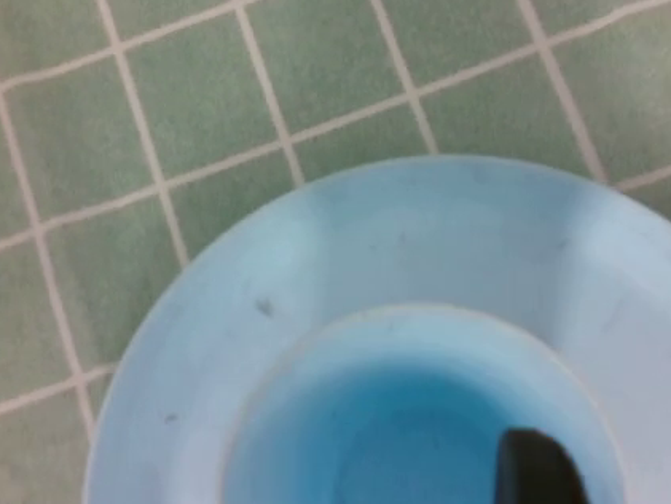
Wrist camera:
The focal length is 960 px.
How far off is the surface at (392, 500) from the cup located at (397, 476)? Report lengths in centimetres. Around 0.6 centimetres.
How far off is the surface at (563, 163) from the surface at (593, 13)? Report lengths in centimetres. Around 4.4 centimetres.
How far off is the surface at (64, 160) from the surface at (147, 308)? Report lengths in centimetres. Around 5.2 centimetres.
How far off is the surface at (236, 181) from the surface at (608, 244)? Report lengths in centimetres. Around 10.4 centimetres.
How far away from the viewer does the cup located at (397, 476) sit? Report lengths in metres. It's about 0.256 metres away.
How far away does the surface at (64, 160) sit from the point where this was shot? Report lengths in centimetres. About 28.3 centimetres from the camera.
